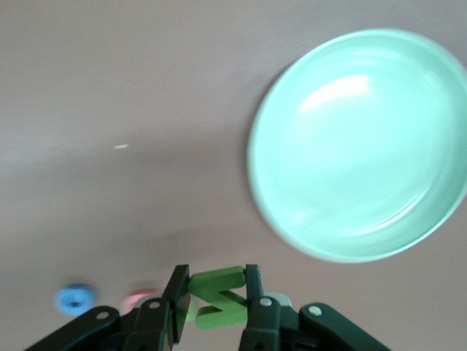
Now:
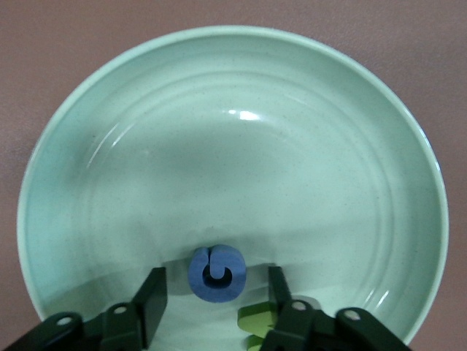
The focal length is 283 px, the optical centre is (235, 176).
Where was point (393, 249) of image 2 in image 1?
[448, 150]
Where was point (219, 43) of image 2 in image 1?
[363, 38]
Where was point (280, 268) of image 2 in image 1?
on the gripper
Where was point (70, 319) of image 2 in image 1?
on the gripper
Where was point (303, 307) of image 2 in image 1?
on the gripper
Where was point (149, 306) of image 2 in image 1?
on the gripper
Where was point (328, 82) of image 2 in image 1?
[415, 57]
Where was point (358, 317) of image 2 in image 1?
on the gripper
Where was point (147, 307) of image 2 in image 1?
on the gripper
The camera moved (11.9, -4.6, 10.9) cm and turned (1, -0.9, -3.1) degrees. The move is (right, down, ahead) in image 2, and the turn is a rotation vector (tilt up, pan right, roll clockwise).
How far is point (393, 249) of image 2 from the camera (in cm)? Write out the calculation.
Same point in image 1: (448, 150)
Lens distortion: small
With the camera's turn undone = (448, 150) rotated by (-1, 0.9, 3.1) degrees = (456, 166)
Shift in y = 166 − 249 = -83 px
Pixels from centre = 166 − 176 = -10 px
Depth = (focal length × move down − pixels from centre × move ahead) ÷ shift = (283 × (-4.6) − (-10) × 10.9) ÷ (-83) = (-1301.8 − (-109)) ÷ (-83) = -1192.8 ÷ (-83) = 14.4 cm
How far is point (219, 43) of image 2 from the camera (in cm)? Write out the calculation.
Same point in image 1: (363, 38)
Lens distortion: small
With the camera's turn undone = (363, 38) rotated by (-1, 0.9, 3.1) degrees = (374, 50)
Shift in x = 374 − 219 = 155 px
Pixels from centre = 374 − 235 = 139 px
Depth = (focal length × move right − pixels from centre × move ahead) ÷ shift = (283 × 11.9 − 139 × 10.9) ÷ 155 = (3367.7 − 1515.1) ÷ 155 = 1852.6 ÷ 155 = 12.0 cm
